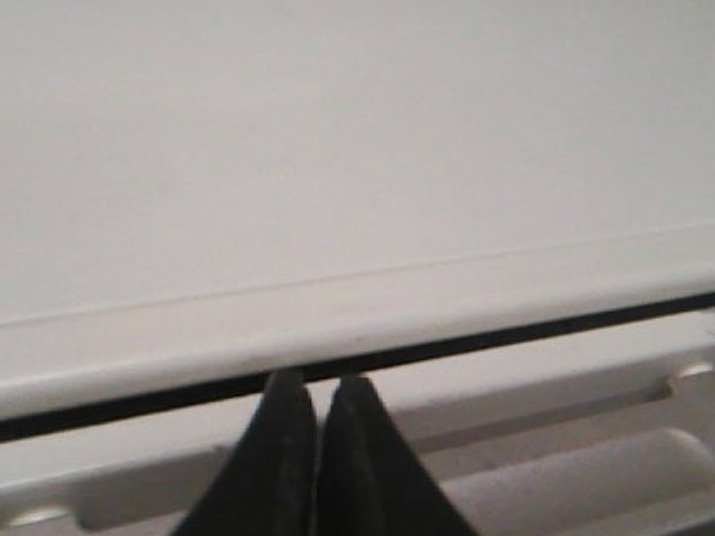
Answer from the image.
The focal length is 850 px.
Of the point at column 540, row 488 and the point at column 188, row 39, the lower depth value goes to the point at column 540, row 488.
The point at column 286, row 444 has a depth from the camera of 3.7 inches.
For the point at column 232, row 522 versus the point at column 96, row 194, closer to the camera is the point at column 232, row 522.
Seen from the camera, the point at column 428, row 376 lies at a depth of 5.4 inches.
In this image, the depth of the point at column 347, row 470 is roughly 3.6 inches.
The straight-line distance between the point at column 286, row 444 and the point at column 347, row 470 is 0.3 inches.
